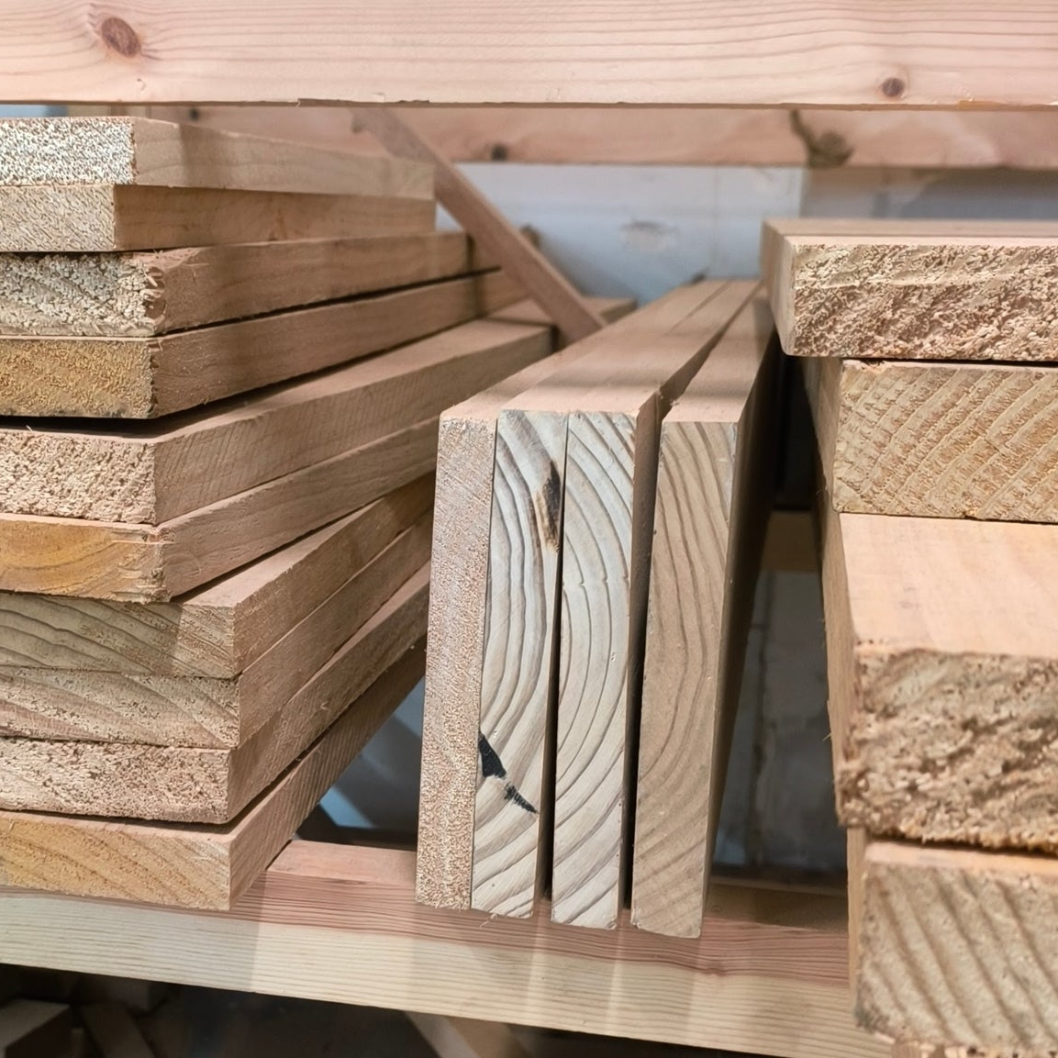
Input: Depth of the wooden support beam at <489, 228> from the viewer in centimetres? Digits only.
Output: 94.6
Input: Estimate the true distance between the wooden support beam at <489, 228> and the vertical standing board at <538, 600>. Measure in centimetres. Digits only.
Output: 46.7
